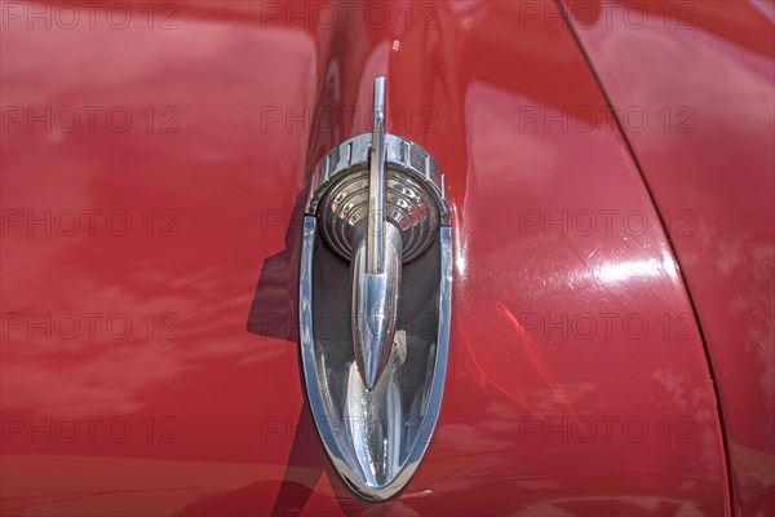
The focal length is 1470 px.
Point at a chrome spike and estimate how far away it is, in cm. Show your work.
Location: (376, 264)
Endpoints: (371, 388), (381, 78)
Span in the image = √((381 − 371)² + (388 − 78)²) = 310 px
Real span ≈ 17.7 cm
Distance = focal length × real span ÷ span in the image = 1470 × 17.7 ÷ 310 = 83.9 cm
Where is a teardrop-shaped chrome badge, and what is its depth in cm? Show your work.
Location: (377, 306)
Endpoints: (373, 496), (377, 78)
Span in the image = √((377 − 373)² + (496 − 78)²) = 418 px
Real span ≈ 25.4 cm
Distance = focal length × real span ÷ span in the image = 1470 × 25.4 ÷ 418 = 89.3 cm
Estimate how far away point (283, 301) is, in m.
0.91
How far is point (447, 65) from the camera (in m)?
1.08
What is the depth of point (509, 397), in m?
0.89
